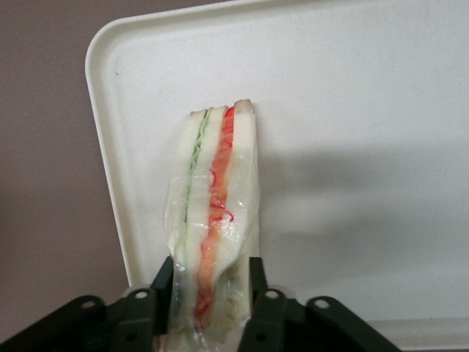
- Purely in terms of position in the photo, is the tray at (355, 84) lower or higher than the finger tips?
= Higher.
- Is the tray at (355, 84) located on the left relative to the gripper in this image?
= No.
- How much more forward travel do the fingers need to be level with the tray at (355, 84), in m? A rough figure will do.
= 0.05
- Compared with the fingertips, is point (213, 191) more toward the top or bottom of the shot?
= Top.
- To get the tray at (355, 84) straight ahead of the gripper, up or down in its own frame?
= up
